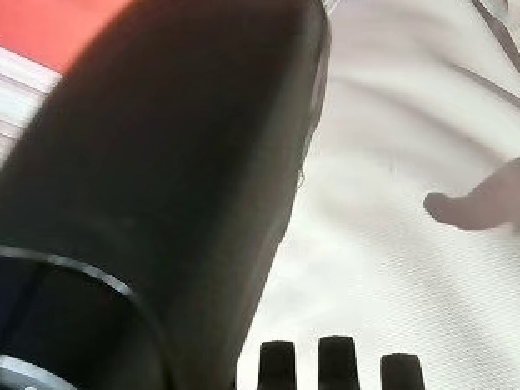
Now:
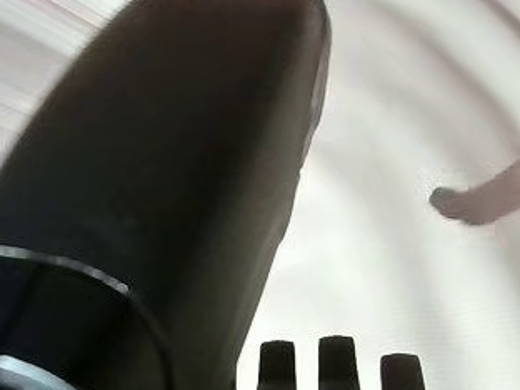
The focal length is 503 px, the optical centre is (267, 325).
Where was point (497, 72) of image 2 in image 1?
[477, 122]
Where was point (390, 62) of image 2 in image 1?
[379, 130]
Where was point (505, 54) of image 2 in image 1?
[481, 106]
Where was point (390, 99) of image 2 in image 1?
[386, 159]
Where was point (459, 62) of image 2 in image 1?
[441, 120]
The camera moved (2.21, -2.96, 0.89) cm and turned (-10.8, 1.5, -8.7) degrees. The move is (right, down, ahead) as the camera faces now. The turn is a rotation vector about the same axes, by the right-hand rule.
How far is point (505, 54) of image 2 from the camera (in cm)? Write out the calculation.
Same point in image 1: (481, 106)
Lens distortion: small
Corrected for the turn = (481, 106) rotated by (10.8, -1.5, 8.7) degrees = (527, 25)
Shift in y = 25 - 54 = -29 px
Pixels from centre = 25 - 325 = -300 px
Depth = (focal length * move down - pixels from centre * move ahead) / shift = (503 * (-2.96) - (-300) * 0.89) / (-29) = (-1488.88 - (-267)) / (-29) = -1221.88 / (-29) = 42.1 cm
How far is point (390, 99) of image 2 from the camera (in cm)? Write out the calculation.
Same point in image 1: (386, 159)
Lens distortion: small
Corrected for the turn = (386, 159) rotated by (10.8, -1.5, 8.7) degrees = (414, 69)
Shift in y = 69 - 99 = -30 px
Pixels from centre = 69 - 325 = -256 px
Depth = (focal length * move down - pixels from centre * move ahead) / shift = (503 * (-2.96) - (-256) * 0.89) / (-30) = (-1488.88 - (-227.84)) / (-30) = -1261.04 / (-30) = 42.0 cm
